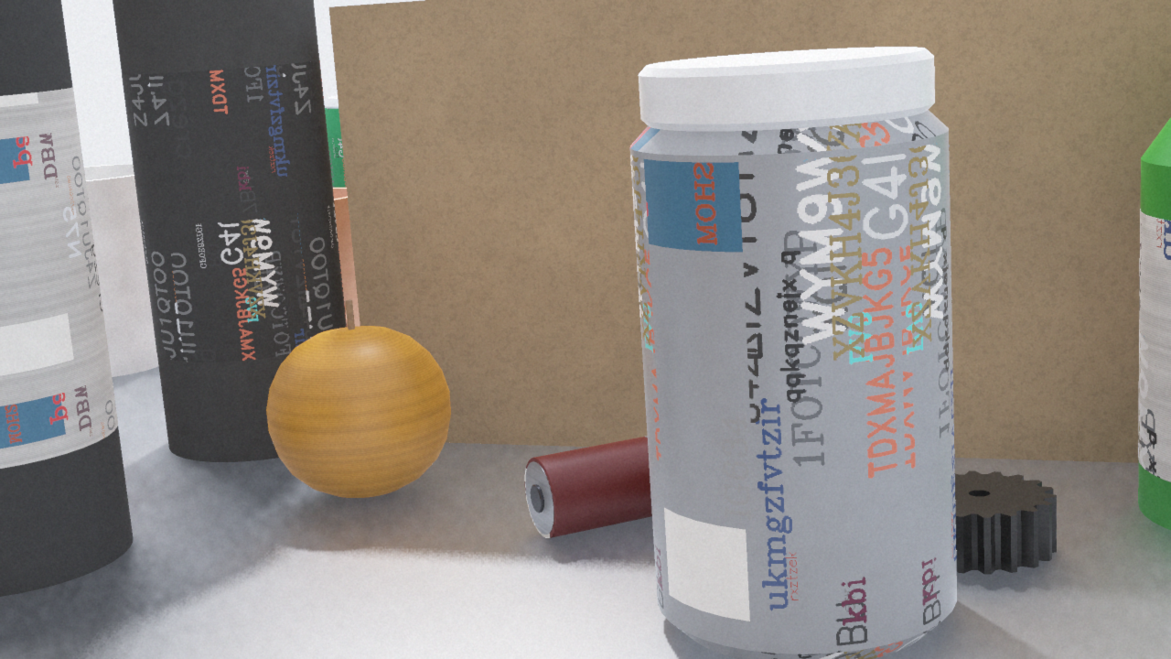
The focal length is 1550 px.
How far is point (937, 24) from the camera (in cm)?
51.7
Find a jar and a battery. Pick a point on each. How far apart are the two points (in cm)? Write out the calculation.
Jar: at (798, 350), depth ≈ 36.4 cm
Battery: at (589, 487), depth ≈ 48.5 cm
Difference across the image ≈ 6.6 cm
Depth difference = 48.5 - 36.4 = 12.1 cm
Straight-line distance = √(difference across the image² + depth difference²) = √(6.6² + 12.1²) = 13.8 cm
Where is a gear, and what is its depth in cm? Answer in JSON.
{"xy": [1003, 523], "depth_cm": 43.8}
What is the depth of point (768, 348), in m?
0.366
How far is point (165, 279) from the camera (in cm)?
59.7
